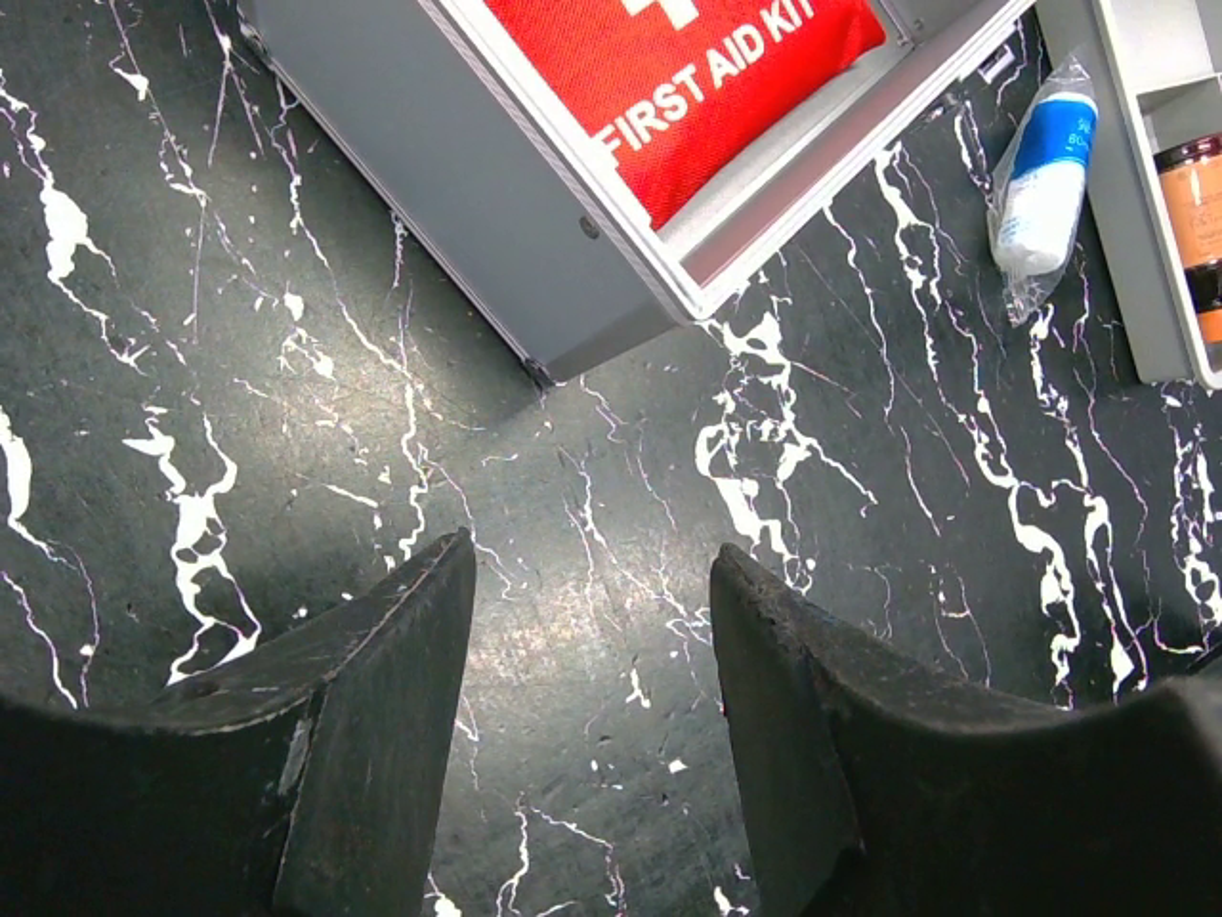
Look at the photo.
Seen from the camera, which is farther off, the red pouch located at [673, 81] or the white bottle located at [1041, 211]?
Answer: the white bottle
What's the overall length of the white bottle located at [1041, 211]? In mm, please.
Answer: 88 millimetres
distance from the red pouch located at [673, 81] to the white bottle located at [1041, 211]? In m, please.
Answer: 0.195 metres
